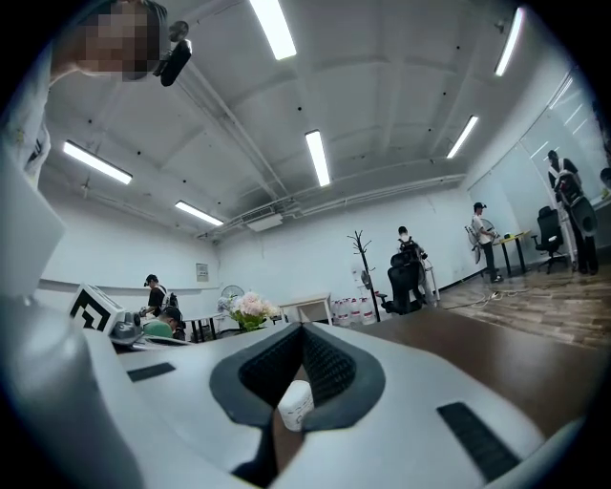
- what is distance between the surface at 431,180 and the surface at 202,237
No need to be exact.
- 20 feet
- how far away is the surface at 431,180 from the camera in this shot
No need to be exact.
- 8 feet
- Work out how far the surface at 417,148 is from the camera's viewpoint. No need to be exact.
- 9 feet
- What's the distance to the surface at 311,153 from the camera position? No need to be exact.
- 6 feet
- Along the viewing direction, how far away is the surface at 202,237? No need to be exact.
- 12 feet
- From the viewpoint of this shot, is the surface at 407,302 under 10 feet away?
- yes
